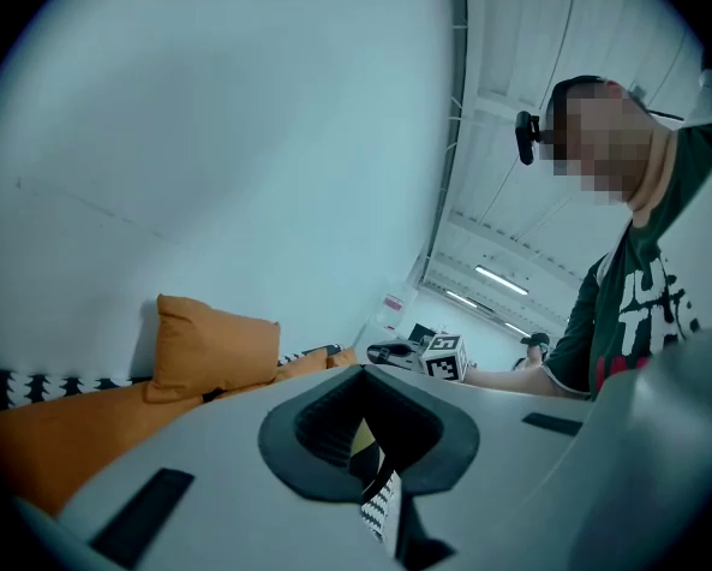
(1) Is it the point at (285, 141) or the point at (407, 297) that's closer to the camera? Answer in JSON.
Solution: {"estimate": "point at (285, 141)"}
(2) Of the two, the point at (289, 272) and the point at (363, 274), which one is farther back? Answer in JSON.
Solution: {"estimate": "point at (363, 274)"}
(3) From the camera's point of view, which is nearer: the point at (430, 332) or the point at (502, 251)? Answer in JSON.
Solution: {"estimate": "point at (430, 332)"}
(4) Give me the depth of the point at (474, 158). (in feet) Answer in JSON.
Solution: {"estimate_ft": 4.7}
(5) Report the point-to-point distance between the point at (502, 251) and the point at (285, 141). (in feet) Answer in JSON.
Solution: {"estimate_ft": 10.1}
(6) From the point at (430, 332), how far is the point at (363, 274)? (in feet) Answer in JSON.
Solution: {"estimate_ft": 2.6}
